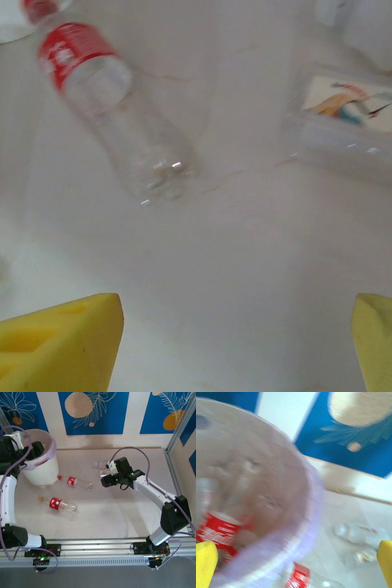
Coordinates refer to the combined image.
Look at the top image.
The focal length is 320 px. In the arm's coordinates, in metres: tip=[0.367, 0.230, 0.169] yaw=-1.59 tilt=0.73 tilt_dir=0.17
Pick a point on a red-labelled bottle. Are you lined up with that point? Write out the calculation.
Red-labelled bottle: pixel (108, 98)
Spot straight below the gripper: (271, 291)
Error right in the picture ≈ -0.123 m
Error up in the picture ≈ 0.149 m
Picture right, in the arm's axes = (cos(yaw), sin(yaw)) = (cos(-1.59), sin(-1.59)) = (-0.019, -1.000)
Picture up, in the arm's axes = (-sin(yaw), cos(yaw)) = (1.000, -0.019)
Move = error right × picture right + error up × picture up = -0.123 × (-0.019, -1.000) + 0.149 × (1.000, -0.019) = (0.151, 0.120) m
New position = tip + move = (0.367, 0.230) + (0.151, 0.120) = (0.518, 0.350) m
Length of the move = √(0.151² + 0.120²) = 0.193 m
Lined up (within 0.02 m)? 0.193 ≥ 0.02, so no
